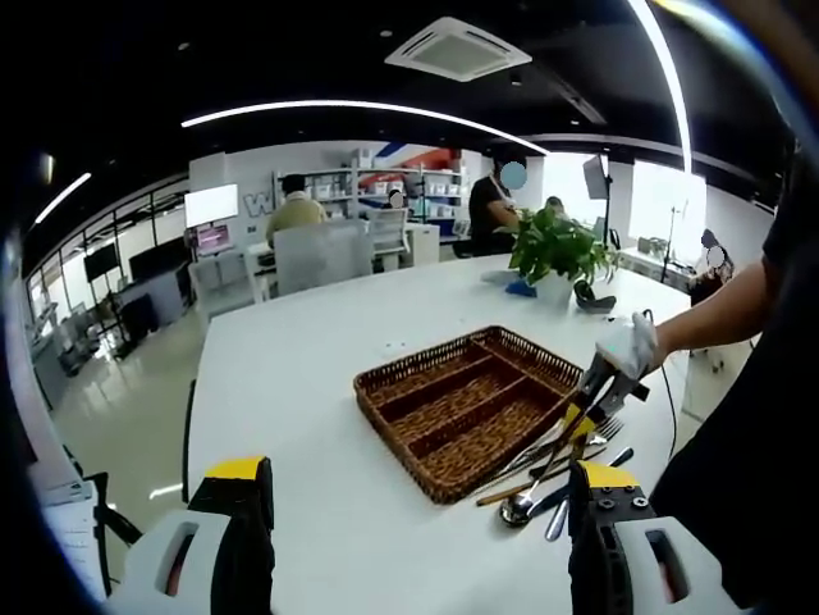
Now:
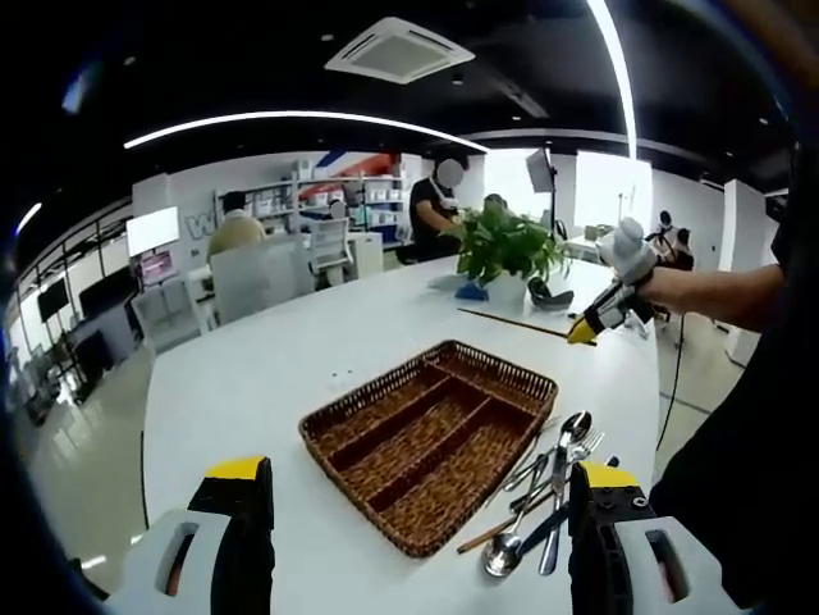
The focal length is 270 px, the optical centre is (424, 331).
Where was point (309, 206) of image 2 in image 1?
[368, 194]
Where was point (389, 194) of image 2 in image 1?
[448, 188]
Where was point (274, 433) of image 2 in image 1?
[327, 388]
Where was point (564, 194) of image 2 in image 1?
[620, 203]
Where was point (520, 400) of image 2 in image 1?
[552, 384]
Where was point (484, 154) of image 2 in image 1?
[543, 156]
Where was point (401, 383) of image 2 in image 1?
[448, 358]
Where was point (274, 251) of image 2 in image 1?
[332, 234]
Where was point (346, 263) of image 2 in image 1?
[402, 251]
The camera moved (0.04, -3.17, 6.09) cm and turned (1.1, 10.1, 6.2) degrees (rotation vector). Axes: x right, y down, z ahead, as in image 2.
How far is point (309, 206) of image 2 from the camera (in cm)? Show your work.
In image 1: (368, 194)
Lens distortion: too large to triangulate
Estimated depth ~ 380.3 cm
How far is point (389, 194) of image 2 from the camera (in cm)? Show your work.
In image 1: (448, 188)
Lens distortion: too large to triangulate
Estimated depth ~ 477.9 cm
